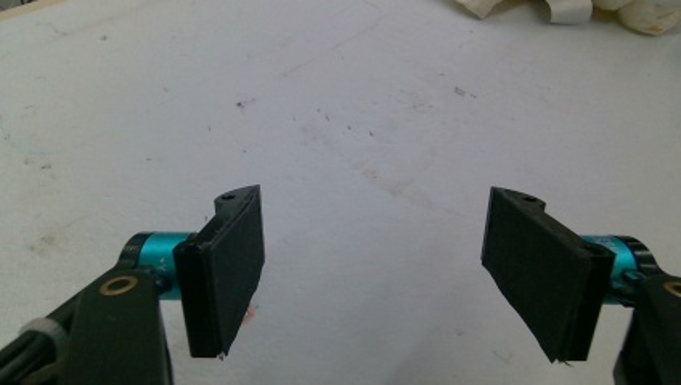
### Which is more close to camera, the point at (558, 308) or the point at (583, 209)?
the point at (558, 308)

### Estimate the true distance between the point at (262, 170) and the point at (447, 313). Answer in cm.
12 cm

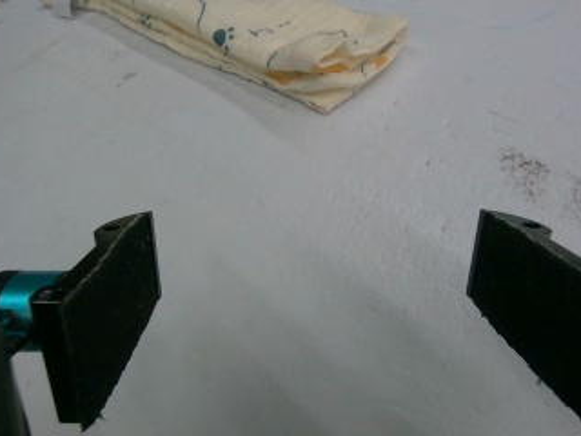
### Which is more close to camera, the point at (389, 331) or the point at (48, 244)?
the point at (389, 331)

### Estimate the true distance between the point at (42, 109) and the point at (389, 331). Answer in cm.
24 cm

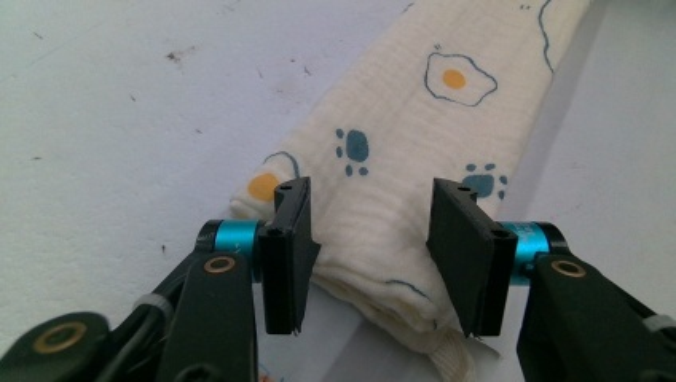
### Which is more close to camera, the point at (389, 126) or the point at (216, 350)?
the point at (216, 350)

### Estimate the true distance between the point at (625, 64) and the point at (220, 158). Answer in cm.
22 cm

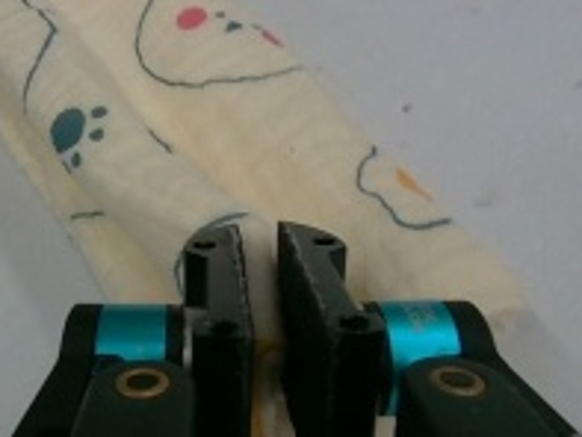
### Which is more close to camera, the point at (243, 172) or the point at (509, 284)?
the point at (509, 284)

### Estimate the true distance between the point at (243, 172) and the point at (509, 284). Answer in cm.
6 cm

